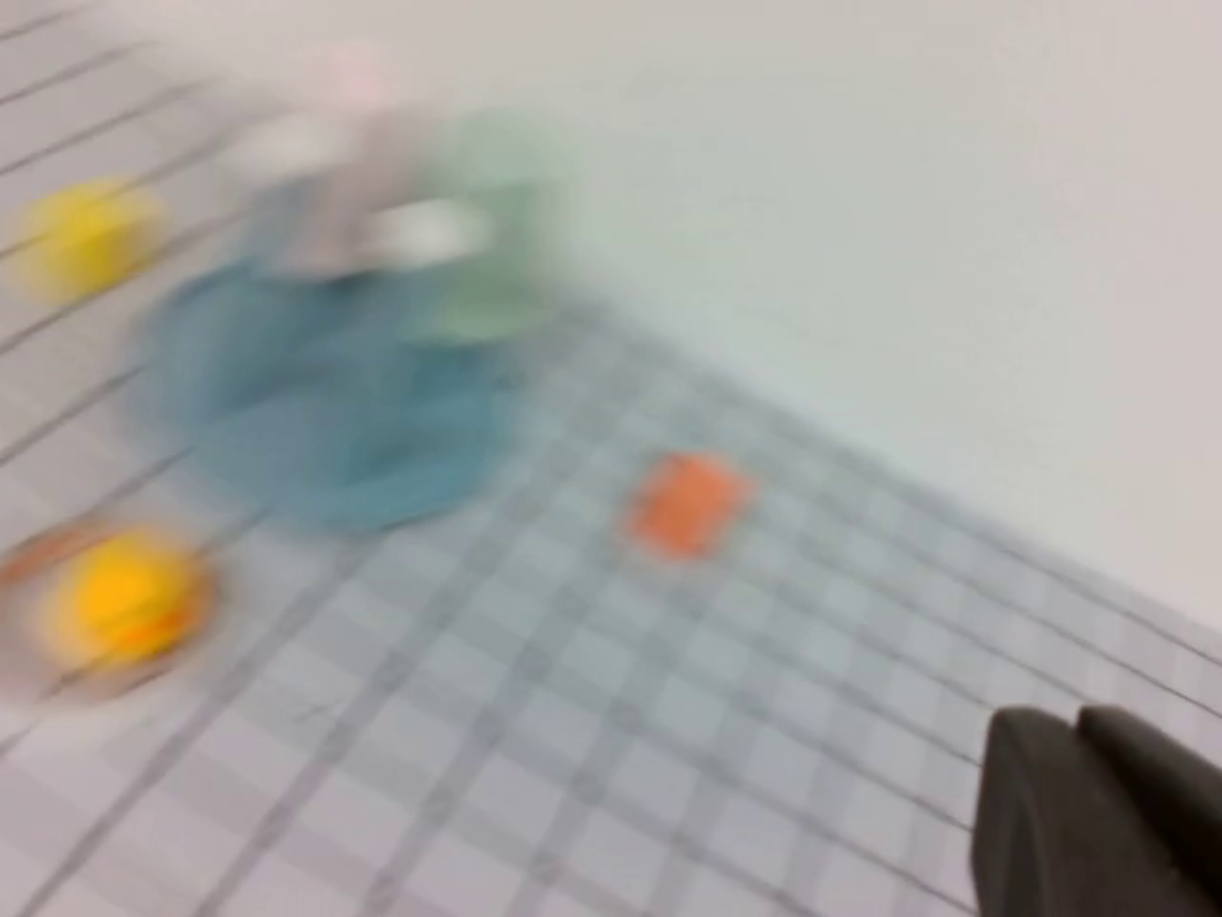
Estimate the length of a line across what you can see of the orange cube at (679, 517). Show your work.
Real size ≈ 5.3 cm
Edge pixels: (661, 550), (714, 459)
Size in the image = √((714 − 661)² + (550 − 459)²) = 105 px
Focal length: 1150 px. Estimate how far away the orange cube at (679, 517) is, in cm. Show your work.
Depth = focal length × real size / size in the image = 1150 × 5.3 / 105 = 58.0 cm
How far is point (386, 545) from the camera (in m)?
0.51
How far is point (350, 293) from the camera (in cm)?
55.4
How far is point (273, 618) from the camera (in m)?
0.47
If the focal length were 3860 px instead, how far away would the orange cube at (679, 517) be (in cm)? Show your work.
Depth = focal length × real size / size in the image = 3860 × 5.3 / 105 = 194.8 cm
